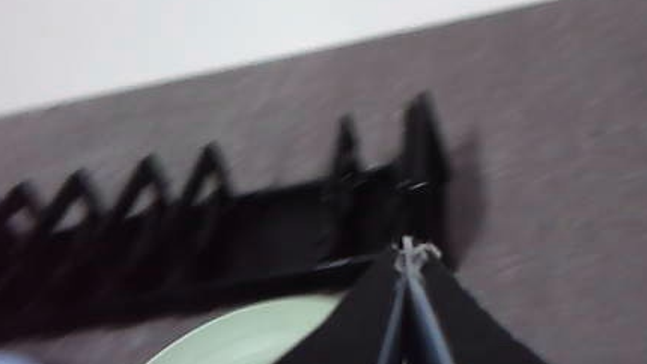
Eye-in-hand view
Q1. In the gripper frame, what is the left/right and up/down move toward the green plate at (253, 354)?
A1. 10.3 centimetres to the left and 21.9 centimetres down

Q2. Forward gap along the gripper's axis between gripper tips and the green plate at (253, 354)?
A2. 25.0 centimetres

